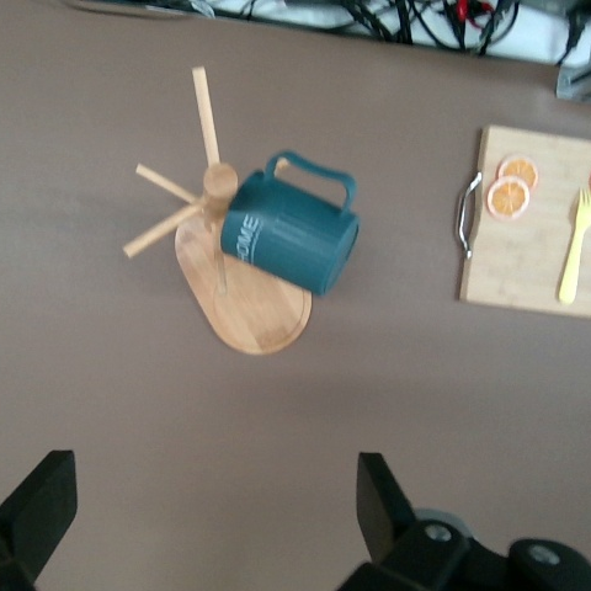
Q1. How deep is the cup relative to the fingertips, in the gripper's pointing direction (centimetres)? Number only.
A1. 22.4

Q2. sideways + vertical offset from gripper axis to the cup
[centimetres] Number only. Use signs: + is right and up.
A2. (+3.9, +10.0)

